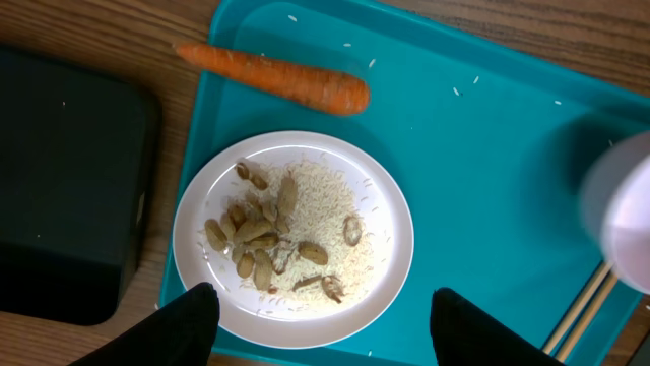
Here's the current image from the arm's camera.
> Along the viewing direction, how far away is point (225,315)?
Approximately 11.0 inches.
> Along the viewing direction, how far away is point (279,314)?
Approximately 11.4 inches.
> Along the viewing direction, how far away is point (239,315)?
Approximately 11.2 inches.
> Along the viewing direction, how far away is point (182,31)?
Approximately 9.0 inches.
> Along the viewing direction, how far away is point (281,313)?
Approximately 11.4 inches.
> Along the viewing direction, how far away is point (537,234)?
Approximately 11.4 inches.
